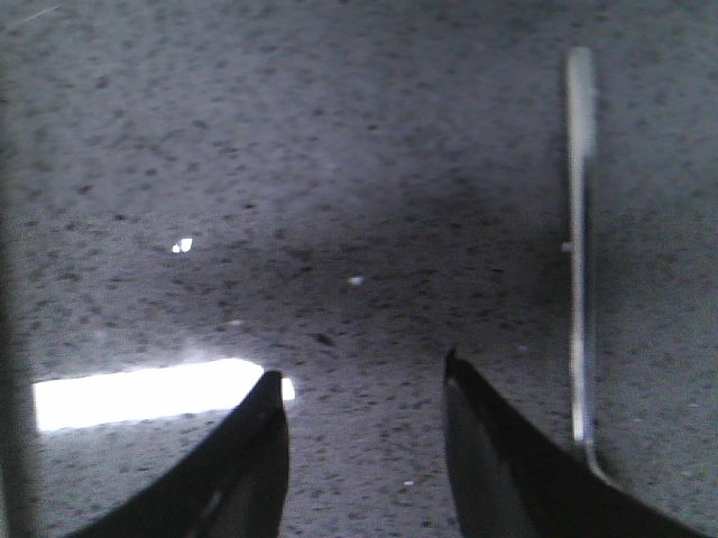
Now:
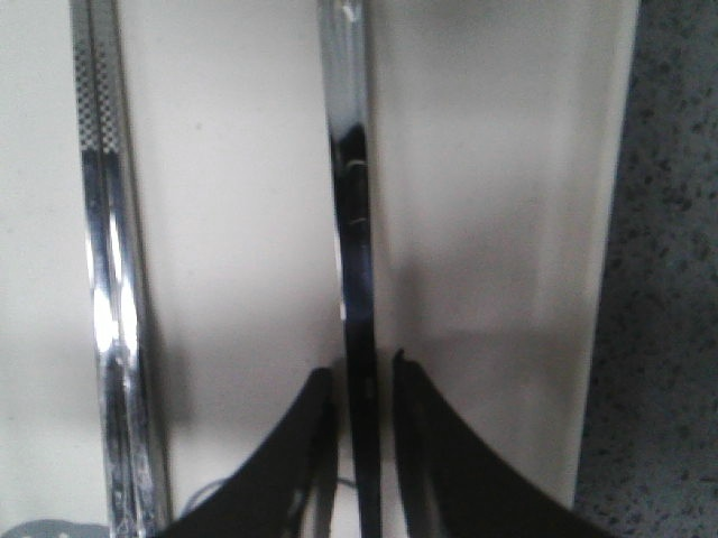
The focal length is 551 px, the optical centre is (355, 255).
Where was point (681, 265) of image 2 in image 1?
[78, 319]
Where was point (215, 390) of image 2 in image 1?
out of view
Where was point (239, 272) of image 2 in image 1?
out of view
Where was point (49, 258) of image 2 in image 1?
out of view
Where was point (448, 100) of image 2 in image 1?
out of view
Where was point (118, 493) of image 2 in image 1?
out of view
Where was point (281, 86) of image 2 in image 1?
out of view
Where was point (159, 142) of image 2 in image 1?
out of view
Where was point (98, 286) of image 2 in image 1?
out of view
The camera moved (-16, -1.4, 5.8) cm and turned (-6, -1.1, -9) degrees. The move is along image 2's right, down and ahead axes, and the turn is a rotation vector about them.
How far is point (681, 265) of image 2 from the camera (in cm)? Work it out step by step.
In image 1: (78, 319)
Lens distortion: small
Corrected for the turn = (78, 319) rotated by (6, 1.1, 9) degrees = (90, 218)
Disparity in x = 90 − 681 = -591 px
Pixels from centre = 90 − 355 = -265 px
Depth = (focal length × move right − pixels from centre × move ahead) ÷ disparity = (551 × (-16) − (-265) × 5.8) ÷ (-591) = (-8816 − (-1537)) ÷ (-591) = -7279 ÷ (-591) = 12.3 cm
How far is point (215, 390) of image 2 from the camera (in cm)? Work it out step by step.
In image 1: out of view, so can't triangulate
Depth by eye ≈ 12.5 cm
